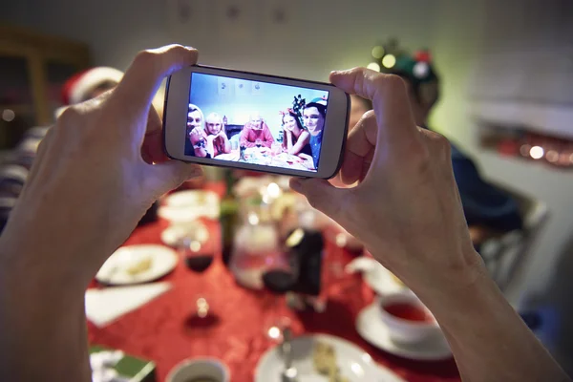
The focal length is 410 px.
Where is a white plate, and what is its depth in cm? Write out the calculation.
Position in the image: (384, 342)
Opposite edges: (356, 322), (450, 357)
Size in the image = sqrt((450 - 356)^2 + (357 - 322)^2) = 100 px
Real size ≈ 17.9 cm
Distance from the camera = focal length * real size / size in the image = 410 * 17.9 / 100 = 73.4 cm
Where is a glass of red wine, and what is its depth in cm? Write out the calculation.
Position in the image: (277, 290)
Opposite edges: (275, 340), (280, 252)
Size in the image = sqrt((280 - 275)^2 + (340 - 252)^2) = 88 px
Real size ≈ 18.0 cm
Distance from the camera = focal length * real size / size in the image = 410 * 18.0 / 88 = 83.9 cm
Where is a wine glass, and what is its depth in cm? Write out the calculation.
Position in the image: (198, 265)
Opposite edges: (194, 230), (202, 319)
Size in the image = sqrt((202 - 194)^2 + (319 - 230)^2) = 89 px
Real size ≈ 19.1 cm
Distance from the camera = focal length * real size / size in the image = 410 * 19.1 / 89 = 88.0 cm
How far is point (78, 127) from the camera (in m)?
0.44
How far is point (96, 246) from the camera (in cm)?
44.5
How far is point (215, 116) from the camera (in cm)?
56.3
